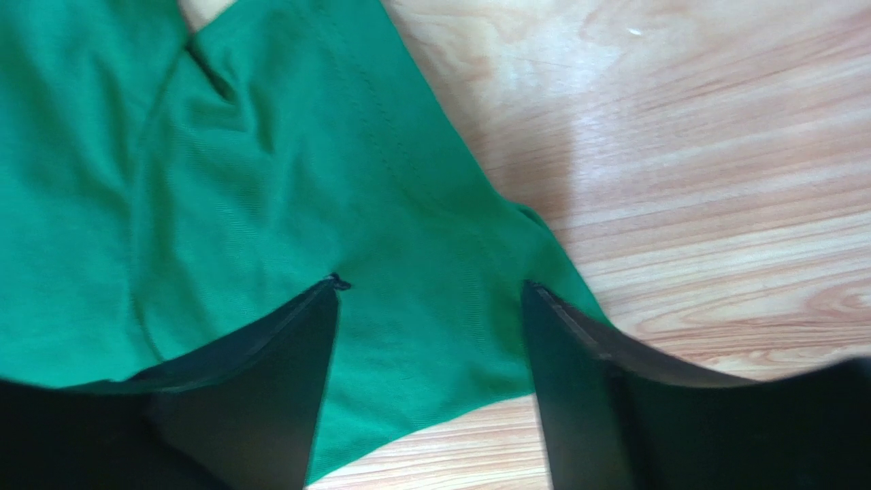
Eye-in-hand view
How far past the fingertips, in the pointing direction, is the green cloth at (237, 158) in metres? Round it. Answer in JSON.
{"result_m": 0.03}
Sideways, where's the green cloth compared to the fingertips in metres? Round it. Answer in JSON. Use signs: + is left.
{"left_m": 0.06}
